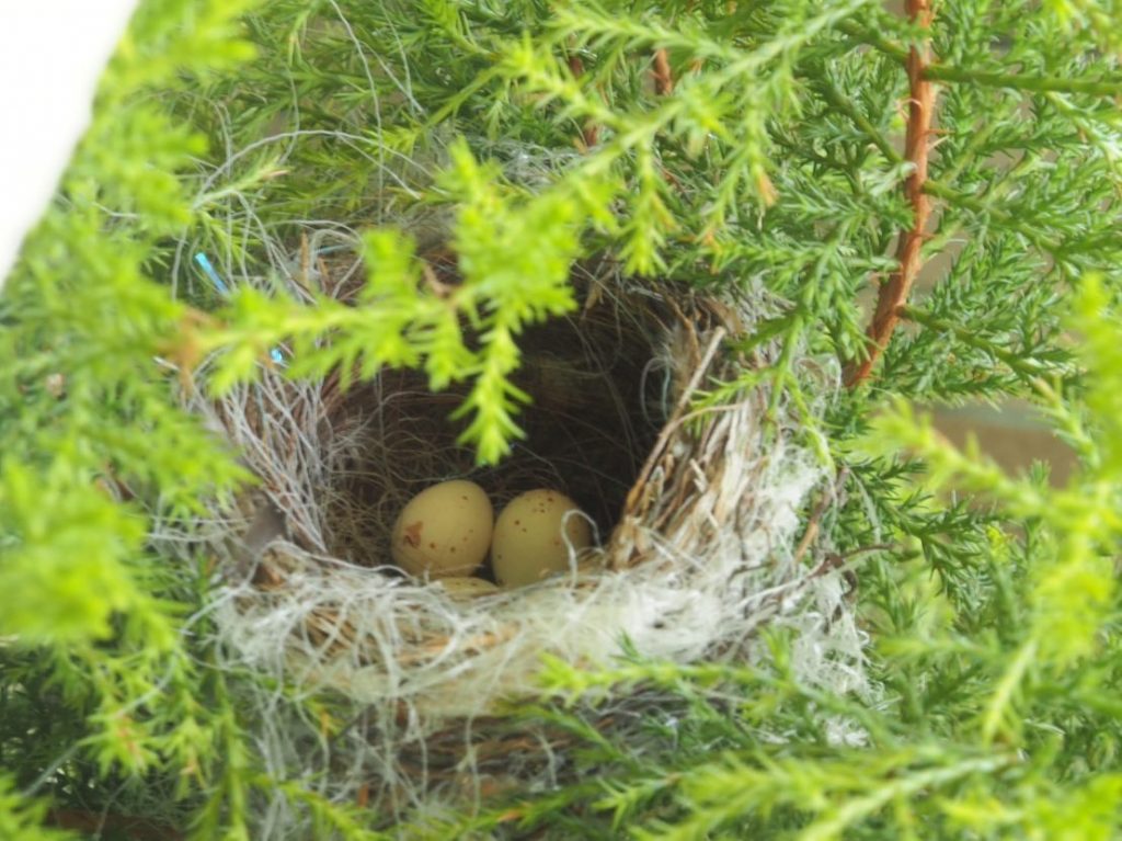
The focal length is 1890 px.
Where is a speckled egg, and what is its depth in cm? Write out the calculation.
Position in the image: (536, 536)
Endpoints: (495, 574), (575, 503)
Span in pixels = sqrt((575 - 495)**2 + (574 - 503)**2) = 107 px
Real span ~ 2.0 cm
Depth = focal length * real span / span in pixels = 1890 * 2.0 / 107 = 35.3 cm
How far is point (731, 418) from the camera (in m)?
0.292
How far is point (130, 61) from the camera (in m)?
0.222
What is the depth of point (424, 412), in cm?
37.2
